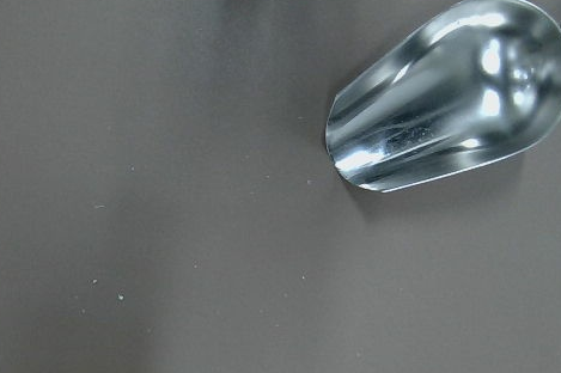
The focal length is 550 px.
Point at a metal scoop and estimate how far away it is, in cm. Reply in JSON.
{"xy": [476, 85], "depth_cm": 34.1}
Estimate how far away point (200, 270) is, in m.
0.353
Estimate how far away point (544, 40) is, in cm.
33.4
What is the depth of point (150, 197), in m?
0.354
